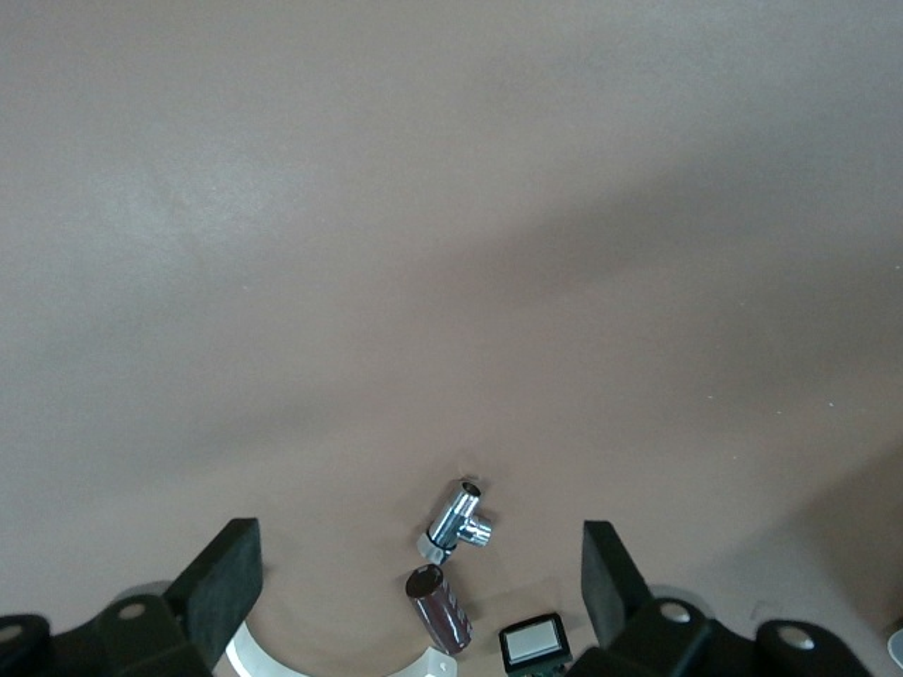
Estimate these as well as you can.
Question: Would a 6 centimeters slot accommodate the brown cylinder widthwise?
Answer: yep

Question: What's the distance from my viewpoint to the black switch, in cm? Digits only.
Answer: 40.9

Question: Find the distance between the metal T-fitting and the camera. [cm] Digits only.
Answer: 36.7

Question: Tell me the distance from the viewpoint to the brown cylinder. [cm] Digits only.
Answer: 38.6

